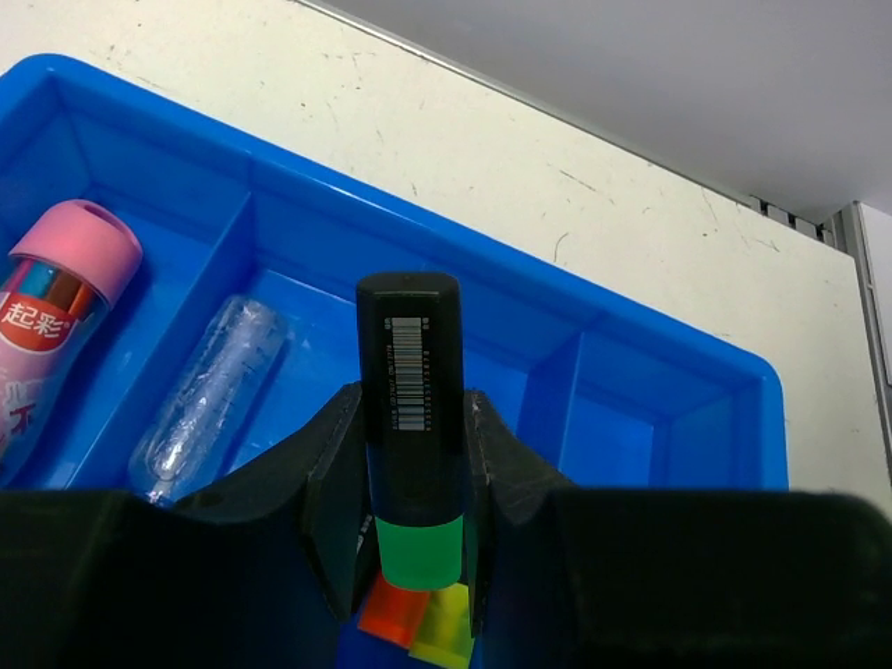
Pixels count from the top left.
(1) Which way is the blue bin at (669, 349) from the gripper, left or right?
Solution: Right
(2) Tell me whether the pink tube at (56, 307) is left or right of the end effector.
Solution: Left
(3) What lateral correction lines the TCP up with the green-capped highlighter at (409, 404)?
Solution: Left: 0.1 centimetres
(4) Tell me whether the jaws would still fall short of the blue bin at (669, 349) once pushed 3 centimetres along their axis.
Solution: Yes
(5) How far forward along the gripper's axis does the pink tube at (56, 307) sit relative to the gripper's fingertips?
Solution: About 6.2 centimetres
